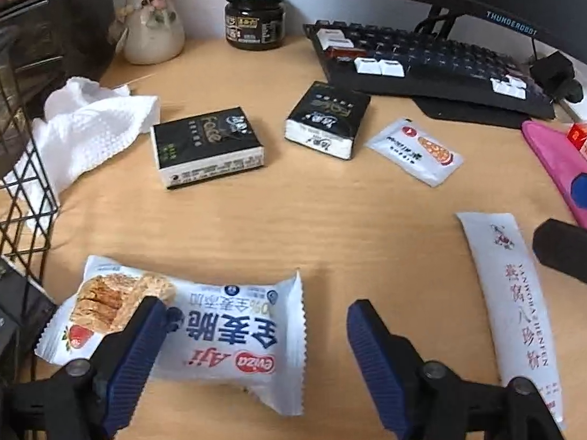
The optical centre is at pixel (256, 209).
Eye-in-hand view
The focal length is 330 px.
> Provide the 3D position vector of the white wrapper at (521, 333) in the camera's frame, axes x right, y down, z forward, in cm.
(14.1, 6.2, 12.3)
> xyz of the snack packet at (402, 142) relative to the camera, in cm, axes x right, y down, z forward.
(10.9, -5.4, 22.2)
